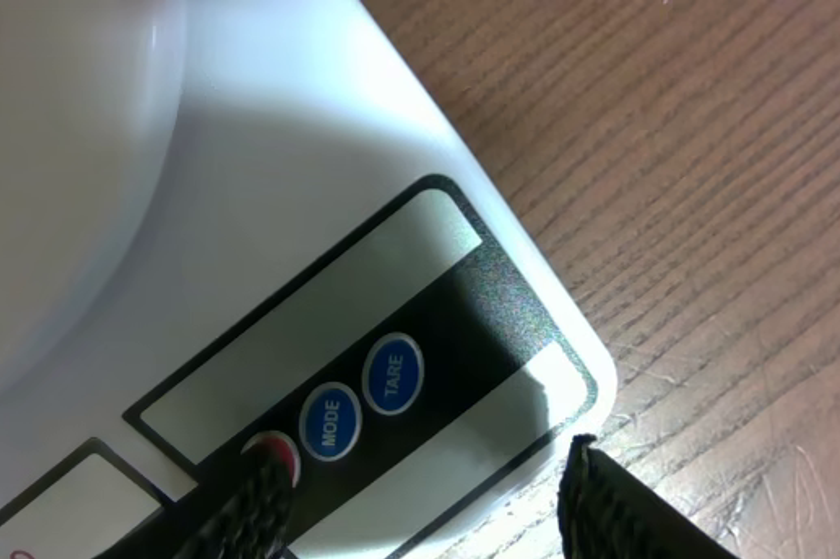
Shift the hand to face the white scale at pixel <150, 244>: how much over and up or down? -> About 4.3cm left and 4.3cm up.
How far ahead of the fingertips, along the approach axis, is the white scale at pixel <150, 244>? -> About 0.7cm along the axis.
